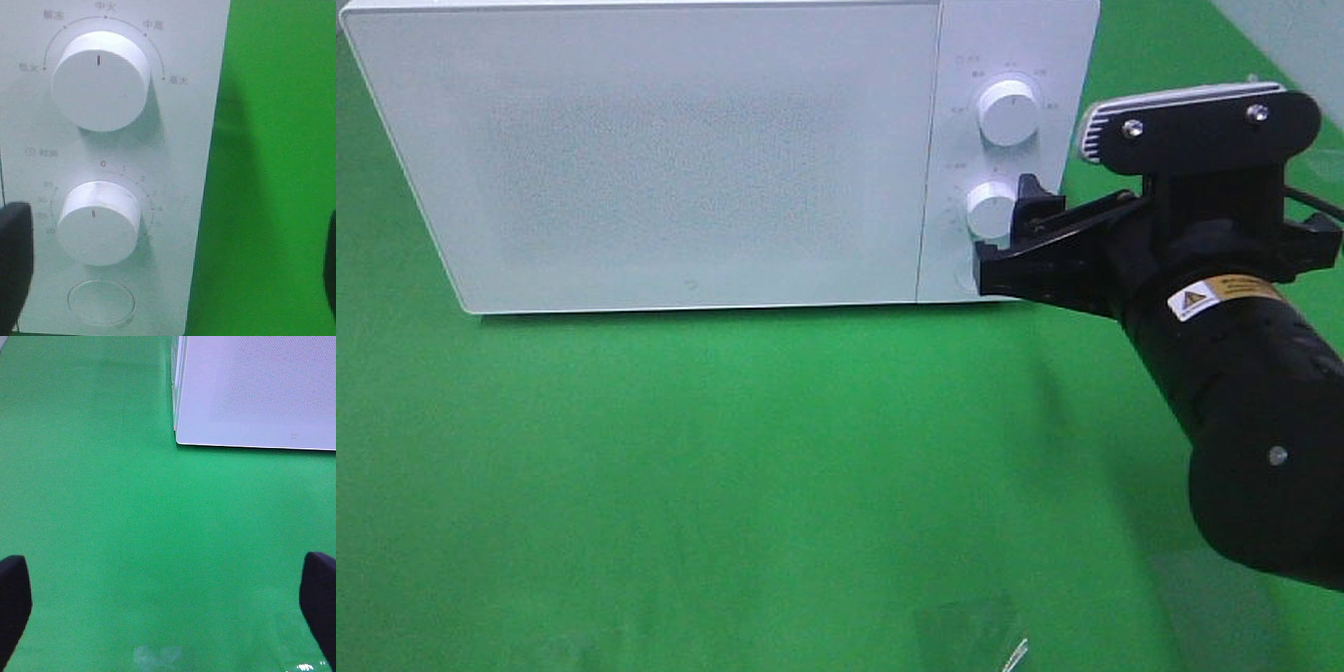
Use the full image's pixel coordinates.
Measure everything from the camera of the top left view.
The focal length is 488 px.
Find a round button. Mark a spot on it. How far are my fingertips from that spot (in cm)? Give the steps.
Where the fingertips would meet: at (185, 238), depth ~ 12.0 cm
Round button: at (100, 302), depth ~ 25.5 cm
Forward = object depth - fingertip depth = 25.5 - 12.0 = 13.5 cm
Right of the fingertips ~ -4.4 cm
Down from the fingertips ~ 6.8 cm
Total distance = sqrt(forward**2 + right**2 + down**2) = sqrt(13.5**2 + (-4.4)**2 + 6.8**2) = 15.7 cm
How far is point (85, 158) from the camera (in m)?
0.214
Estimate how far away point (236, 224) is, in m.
0.378
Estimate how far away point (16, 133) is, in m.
0.207
